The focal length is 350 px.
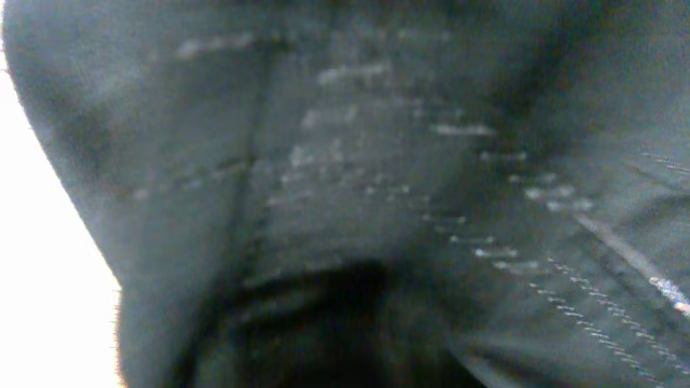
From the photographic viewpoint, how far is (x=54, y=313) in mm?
89

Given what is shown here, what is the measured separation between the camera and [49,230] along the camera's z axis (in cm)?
7.8

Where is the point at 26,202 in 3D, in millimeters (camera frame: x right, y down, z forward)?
(-69, 2, 75)

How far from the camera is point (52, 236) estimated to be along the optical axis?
0.08m

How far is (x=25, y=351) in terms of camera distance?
9.2 cm

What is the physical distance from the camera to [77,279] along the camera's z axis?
84 mm

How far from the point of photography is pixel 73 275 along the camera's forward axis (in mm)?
83

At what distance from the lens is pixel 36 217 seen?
0.08m

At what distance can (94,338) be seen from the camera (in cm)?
9.4

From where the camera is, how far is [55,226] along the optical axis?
77 millimetres

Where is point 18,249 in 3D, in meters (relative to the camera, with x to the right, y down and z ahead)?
(-0.076, 0.013, 0.080)

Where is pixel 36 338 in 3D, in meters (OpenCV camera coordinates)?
(-0.082, 0.038, 0.091)
